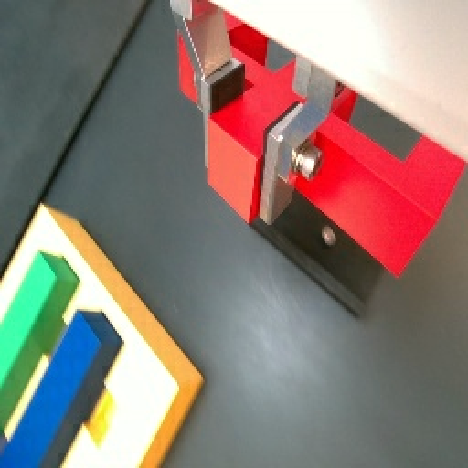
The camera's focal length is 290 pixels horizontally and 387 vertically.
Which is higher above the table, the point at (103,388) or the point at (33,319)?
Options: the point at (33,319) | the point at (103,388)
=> the point at (33,319)
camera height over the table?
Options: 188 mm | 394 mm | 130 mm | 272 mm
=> 272 mm
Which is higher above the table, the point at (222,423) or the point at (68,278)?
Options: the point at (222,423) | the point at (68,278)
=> the point at (68,278)
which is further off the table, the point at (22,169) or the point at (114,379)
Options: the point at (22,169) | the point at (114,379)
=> the point at (114,379)
